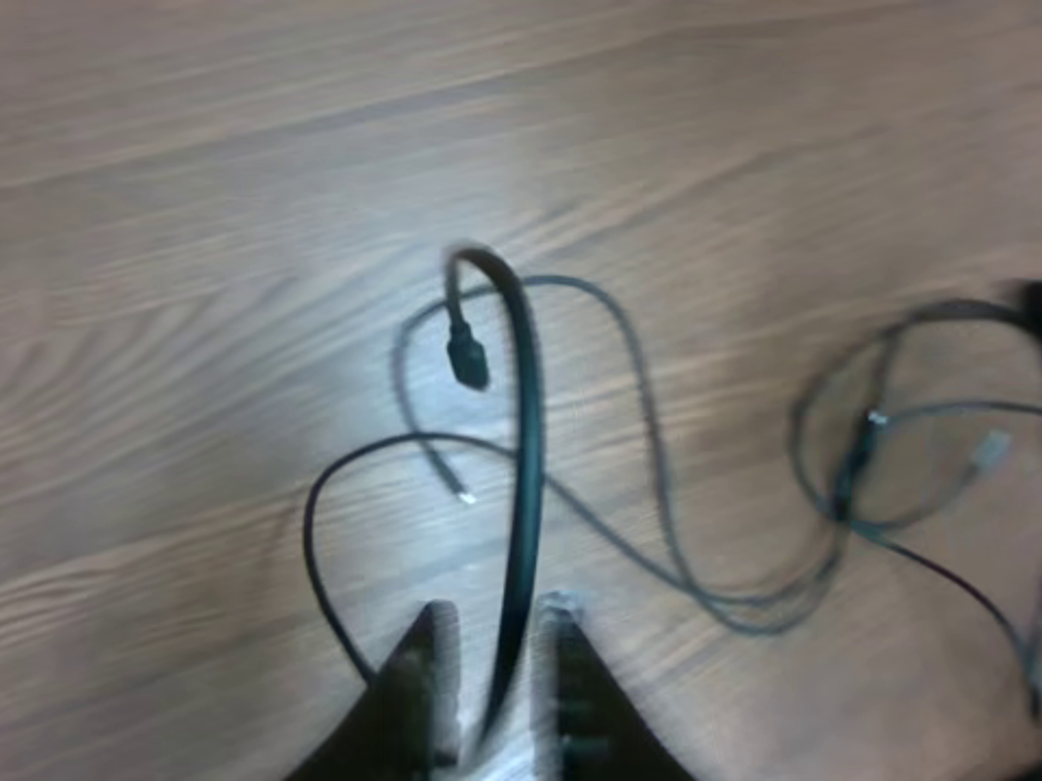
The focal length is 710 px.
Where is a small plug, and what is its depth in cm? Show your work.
Location: (463, 348)
Edge pixels: (467, 324), (467, 385)
Apparent size = 385 - 324 = 61 px
True size ≈ 3.9 cm
Distance from the camera = focal length · true size / apparent size = 710 · 3.9 / 61 = 45.4 cm
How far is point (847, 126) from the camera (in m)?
0.527
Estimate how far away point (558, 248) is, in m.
0.466
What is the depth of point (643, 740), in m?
0.061
